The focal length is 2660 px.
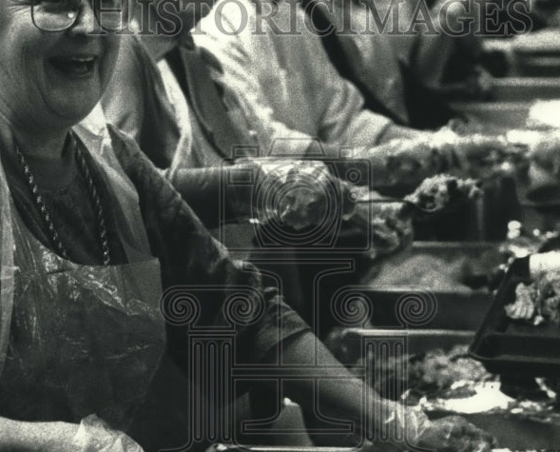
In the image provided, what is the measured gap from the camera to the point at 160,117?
152 inches

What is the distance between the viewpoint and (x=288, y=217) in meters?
4.00

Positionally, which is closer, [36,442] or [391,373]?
[36,442]

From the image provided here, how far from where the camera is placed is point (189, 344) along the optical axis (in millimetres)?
3811

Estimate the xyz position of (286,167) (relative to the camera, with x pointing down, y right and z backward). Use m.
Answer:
(-0.09, 0.01, -4.07)

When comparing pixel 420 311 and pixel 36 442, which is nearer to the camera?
pixel 36 442

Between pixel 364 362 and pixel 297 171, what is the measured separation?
0.31 metres

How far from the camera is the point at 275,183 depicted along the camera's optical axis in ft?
13.2

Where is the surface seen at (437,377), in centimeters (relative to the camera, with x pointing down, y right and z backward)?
(24, 25, -424)

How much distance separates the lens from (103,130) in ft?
12.0

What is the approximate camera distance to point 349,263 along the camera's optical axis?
161 inches

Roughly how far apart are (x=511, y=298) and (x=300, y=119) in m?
0.48

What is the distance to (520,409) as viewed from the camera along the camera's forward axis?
4.16 metres

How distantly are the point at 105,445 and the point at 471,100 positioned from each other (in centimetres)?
354

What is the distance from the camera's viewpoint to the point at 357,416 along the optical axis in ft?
13.0

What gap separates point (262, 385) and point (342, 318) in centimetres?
21

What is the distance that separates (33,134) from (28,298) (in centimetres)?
22

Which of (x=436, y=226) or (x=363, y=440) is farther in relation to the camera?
(x=436, y=226)

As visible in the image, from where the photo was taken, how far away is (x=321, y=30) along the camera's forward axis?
187 inches

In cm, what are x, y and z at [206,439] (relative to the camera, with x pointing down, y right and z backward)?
(31, -11, -387)

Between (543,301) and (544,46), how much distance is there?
4.53 m
